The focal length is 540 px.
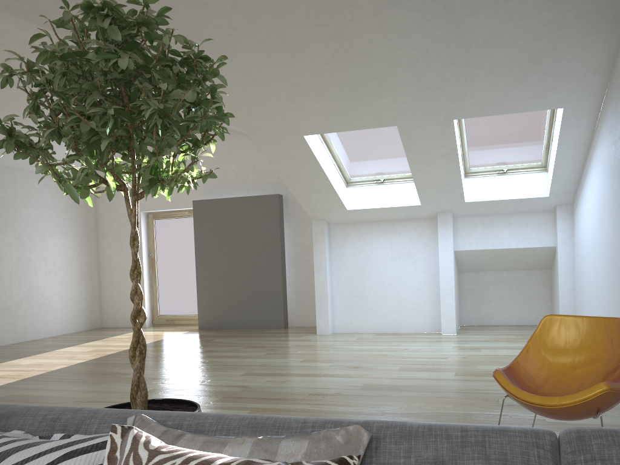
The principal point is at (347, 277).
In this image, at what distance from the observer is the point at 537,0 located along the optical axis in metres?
4.06

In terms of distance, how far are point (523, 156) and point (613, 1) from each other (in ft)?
9.17

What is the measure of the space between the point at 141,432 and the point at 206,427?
237mm

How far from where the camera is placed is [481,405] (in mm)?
3861

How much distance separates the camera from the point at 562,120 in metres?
5.42

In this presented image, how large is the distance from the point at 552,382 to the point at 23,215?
8.67m

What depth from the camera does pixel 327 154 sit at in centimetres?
678

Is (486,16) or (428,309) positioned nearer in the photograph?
(486,16)

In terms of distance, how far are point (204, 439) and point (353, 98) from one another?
15.1 feet

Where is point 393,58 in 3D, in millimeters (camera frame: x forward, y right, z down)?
(4732, 406, -1926)

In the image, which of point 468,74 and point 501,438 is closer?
point 501,438

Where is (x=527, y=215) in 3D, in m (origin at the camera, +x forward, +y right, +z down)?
(7.36, 2.46, -0.85)

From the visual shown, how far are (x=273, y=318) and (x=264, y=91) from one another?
450 centimetres

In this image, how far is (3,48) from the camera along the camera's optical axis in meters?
5.97

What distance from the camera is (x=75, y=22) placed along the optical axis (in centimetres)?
167

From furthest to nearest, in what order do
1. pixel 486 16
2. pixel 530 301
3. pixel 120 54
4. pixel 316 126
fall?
pixel 530 301 → pixel 316 126 → pixel 486 16 → pixel 120 54

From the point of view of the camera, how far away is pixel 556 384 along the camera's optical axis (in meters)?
2.95

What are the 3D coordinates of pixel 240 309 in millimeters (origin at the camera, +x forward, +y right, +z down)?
(9149, -1814, 555)

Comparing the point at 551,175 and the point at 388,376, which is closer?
the point at 388,376

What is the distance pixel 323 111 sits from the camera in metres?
5.50

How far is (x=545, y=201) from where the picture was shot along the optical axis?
703cm

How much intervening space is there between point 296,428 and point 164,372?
465cm

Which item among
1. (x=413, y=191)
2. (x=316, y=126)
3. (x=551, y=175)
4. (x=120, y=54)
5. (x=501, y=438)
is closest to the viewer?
(x=501, y=438)
